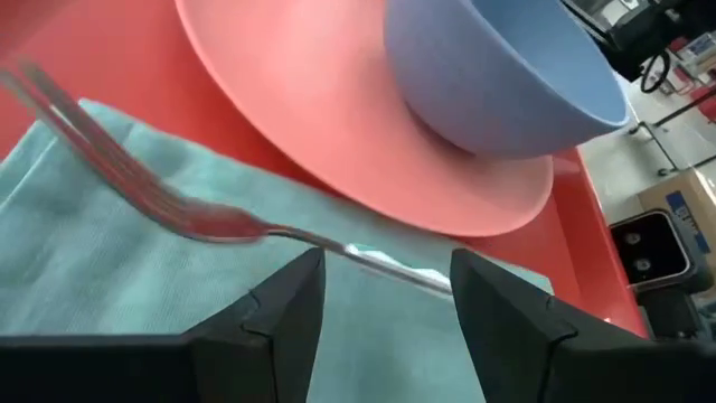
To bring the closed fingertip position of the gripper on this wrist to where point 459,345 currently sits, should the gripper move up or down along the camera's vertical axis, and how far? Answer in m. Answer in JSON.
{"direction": "down", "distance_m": 0.041}

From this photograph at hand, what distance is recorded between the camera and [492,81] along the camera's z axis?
0.474 ft

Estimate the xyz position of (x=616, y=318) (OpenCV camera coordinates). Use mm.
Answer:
(143, 64, 200)

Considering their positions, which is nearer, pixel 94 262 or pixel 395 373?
pixel 94 262

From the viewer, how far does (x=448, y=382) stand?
0.143 m

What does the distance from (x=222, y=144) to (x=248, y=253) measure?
5.5 centimetres

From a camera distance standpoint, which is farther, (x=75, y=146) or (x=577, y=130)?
(x=577, y=130)

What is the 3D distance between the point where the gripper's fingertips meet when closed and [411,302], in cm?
5.0

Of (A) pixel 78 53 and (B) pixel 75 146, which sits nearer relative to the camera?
(B) pixel 75 146

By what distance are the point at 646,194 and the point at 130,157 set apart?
293.7 centimetres

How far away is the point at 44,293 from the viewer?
95 mm

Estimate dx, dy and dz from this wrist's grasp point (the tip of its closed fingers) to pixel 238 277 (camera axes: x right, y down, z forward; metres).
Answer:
(-0.052, 0.006, 0.014)

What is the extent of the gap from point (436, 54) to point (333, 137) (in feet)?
0.194

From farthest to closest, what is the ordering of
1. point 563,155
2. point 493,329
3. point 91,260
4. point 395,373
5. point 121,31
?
point 563,155 → point 121,31 → point 395,373 → point 91,260 → point 493,329

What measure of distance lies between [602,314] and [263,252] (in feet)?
0.645

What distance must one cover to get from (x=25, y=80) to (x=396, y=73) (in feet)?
0.485

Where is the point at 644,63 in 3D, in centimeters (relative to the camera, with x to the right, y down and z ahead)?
(43.5, -21.6, 54.8)

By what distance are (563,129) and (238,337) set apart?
0.149 meters

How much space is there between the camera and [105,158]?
120mm

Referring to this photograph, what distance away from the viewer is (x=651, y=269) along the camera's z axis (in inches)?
8.20

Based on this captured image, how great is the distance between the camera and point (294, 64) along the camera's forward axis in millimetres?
196

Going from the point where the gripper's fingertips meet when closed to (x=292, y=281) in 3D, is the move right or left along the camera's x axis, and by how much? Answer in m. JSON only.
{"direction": "left", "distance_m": 0.025}

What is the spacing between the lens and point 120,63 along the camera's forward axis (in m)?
0.152

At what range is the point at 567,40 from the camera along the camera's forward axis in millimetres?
233

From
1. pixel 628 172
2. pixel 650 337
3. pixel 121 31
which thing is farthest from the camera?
pixel 628 172

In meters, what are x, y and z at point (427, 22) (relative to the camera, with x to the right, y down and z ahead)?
(0.028, -0.075, 0.149)

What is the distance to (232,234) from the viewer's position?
0.420 feet
